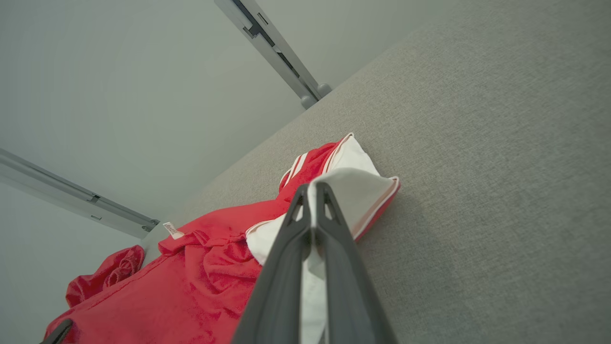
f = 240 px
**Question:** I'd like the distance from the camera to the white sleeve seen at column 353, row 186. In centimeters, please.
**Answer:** 14.2 centimeters

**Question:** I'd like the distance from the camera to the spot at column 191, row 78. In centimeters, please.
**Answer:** 72.9 centimeters

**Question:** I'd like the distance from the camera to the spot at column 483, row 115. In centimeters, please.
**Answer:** 20.5 centimeters

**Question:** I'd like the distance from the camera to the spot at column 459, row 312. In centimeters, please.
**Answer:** 14.5 centimeters

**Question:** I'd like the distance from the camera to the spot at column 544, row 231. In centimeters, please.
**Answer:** 13.9 centimeters

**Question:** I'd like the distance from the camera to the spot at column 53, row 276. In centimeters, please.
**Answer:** 73.6 centimeters

